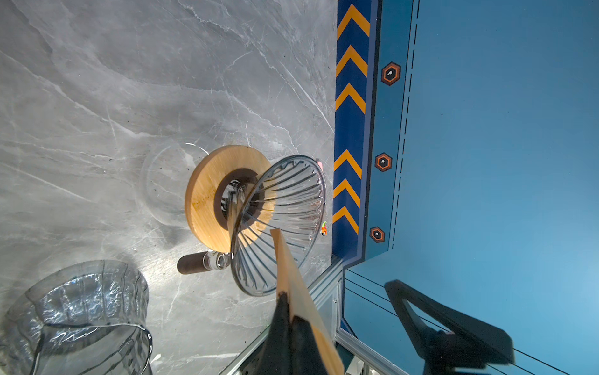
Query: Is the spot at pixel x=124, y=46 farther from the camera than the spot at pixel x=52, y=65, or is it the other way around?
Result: The spot at pixel x=124, y=46.
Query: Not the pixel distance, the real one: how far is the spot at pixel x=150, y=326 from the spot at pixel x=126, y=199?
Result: Approximately 6.7 inches.
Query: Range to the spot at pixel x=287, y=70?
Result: The camera is 15.4 inches from the spot at pixel x=287, y=70.
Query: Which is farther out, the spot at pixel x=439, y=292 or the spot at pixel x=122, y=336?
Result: That would be the spot at pixel x=439, y=292.
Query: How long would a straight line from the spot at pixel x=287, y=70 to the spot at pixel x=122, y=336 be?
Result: roughly 15.9 inches
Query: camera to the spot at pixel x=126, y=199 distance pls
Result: 9.3 inches.
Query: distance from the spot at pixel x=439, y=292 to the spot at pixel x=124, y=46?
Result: Best guess: 29.4 inches.
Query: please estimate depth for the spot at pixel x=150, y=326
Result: I'd estimate 11.1 inches.
